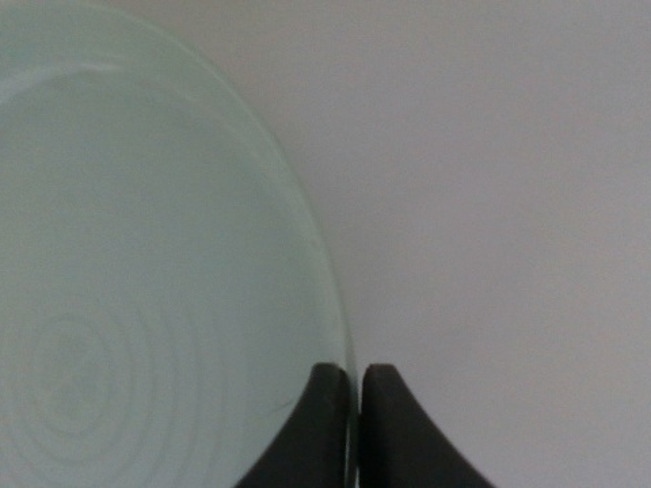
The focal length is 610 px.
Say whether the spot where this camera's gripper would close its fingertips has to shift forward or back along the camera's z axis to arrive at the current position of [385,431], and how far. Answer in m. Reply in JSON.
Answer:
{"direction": "back", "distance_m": 0.029}

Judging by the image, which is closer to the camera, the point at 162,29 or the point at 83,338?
the point at 83,338

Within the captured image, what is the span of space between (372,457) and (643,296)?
0.109 meters

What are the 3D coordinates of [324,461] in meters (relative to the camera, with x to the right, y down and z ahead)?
(0.000, 0.029, 0.081)

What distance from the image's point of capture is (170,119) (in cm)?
17.7

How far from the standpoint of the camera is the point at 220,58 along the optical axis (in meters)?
0.199

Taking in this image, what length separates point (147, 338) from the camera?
178 mm

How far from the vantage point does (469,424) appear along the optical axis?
181mm

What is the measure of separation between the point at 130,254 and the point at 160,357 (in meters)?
0.031

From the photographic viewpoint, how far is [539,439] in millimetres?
177

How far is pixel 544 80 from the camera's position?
0.175 m

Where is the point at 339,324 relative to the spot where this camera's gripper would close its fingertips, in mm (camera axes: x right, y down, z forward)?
(0, -8, 69)

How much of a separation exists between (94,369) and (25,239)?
0.150ft

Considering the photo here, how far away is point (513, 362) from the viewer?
0.582 feet

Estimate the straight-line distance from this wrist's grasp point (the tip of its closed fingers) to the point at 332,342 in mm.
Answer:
69

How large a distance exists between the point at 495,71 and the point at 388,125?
3.4 centimetres

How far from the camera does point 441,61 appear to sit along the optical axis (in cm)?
18.0

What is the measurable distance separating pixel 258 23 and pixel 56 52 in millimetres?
64

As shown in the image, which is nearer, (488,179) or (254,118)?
(488,179)

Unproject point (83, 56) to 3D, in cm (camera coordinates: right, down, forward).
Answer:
(-7.5, -5.8, 18.9)

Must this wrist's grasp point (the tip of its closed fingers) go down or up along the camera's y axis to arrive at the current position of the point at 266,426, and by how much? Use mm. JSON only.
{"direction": "down", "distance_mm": 19}

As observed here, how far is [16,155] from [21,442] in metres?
0.090

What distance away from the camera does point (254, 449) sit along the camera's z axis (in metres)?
0.174

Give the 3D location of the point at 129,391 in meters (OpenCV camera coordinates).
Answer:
(-0.058, 0.044, 0.181)
